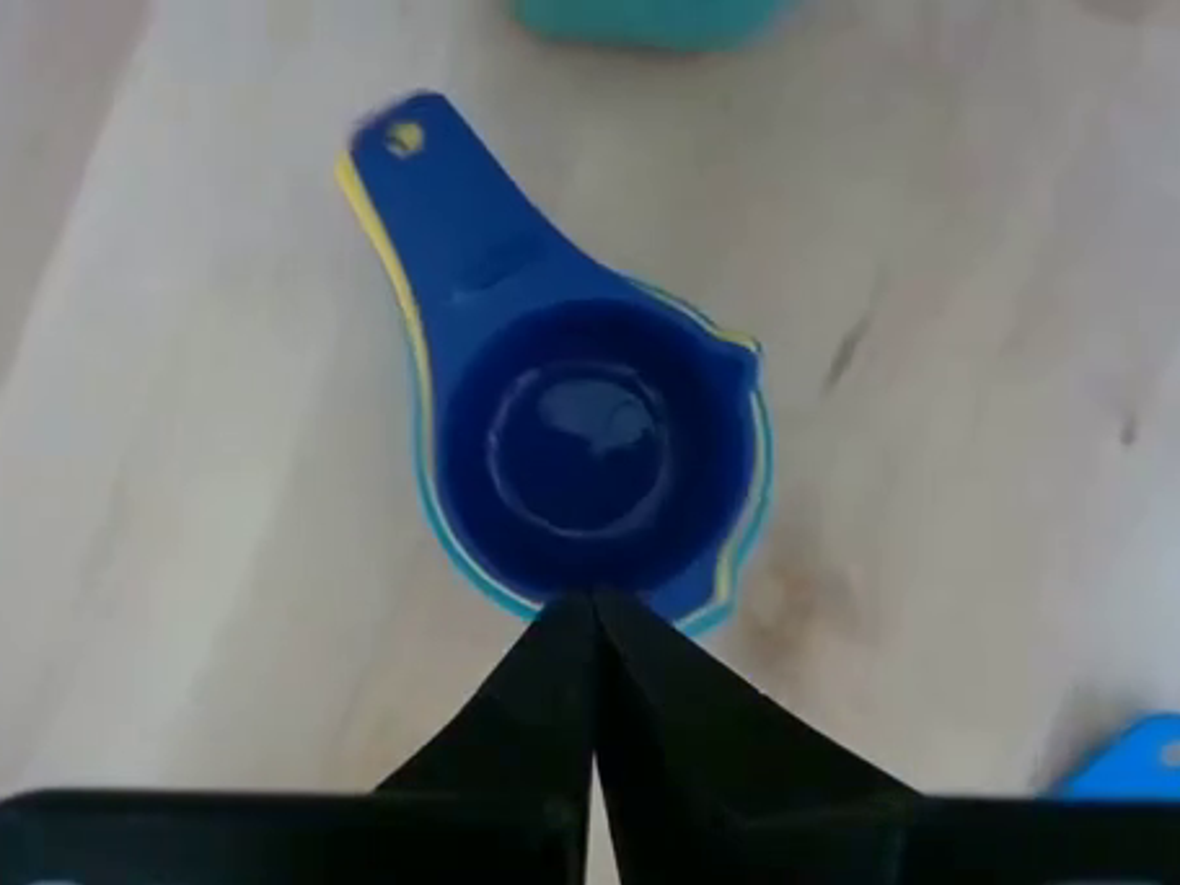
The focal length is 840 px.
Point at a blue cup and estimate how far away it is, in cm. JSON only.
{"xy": [593, 464], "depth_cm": 20.7}
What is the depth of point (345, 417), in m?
0.258
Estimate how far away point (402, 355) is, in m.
0.258
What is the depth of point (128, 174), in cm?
25.8
